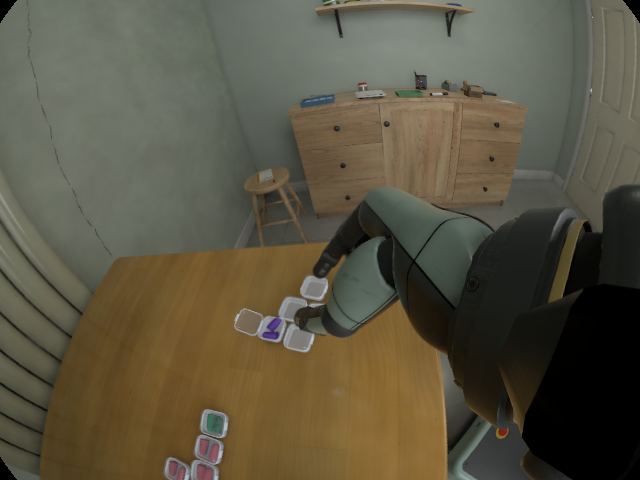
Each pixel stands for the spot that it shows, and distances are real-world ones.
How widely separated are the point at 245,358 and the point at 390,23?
1.832 metres

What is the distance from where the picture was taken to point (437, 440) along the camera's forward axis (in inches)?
6.35

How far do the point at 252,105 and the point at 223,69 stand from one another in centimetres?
38.3

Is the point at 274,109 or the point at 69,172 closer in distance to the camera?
the point at 69,172

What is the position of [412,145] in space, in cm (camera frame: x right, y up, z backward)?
(54.4, 55.5, -121.9)

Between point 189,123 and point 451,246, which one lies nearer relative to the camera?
point 451,246

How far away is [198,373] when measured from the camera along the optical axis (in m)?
0.268

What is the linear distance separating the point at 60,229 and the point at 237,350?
71.5 centimetres

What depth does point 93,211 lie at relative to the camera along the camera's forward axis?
20.73 inches

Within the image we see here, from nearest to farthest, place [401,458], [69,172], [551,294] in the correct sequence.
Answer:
[551,294] < [401,458] < [69,172]

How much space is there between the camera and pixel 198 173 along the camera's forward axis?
114.6cm

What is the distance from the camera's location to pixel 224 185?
1414 mm

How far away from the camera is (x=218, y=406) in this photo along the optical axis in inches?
9.07

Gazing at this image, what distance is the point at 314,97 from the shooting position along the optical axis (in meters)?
1.226

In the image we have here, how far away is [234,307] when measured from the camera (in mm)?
347

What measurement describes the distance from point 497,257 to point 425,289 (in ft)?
0.081

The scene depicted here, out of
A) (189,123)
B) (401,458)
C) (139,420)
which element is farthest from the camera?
(189,123)

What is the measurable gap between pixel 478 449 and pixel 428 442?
22.47 inches

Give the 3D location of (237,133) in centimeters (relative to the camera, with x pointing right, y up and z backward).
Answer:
(-63.0, 81.4, -157.8)

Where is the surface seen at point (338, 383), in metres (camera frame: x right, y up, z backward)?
(0.022, -0.169, -0.239)

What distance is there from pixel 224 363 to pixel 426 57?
1881 millimetres

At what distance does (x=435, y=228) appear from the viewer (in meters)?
0.069

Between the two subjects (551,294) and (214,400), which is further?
(214,400)
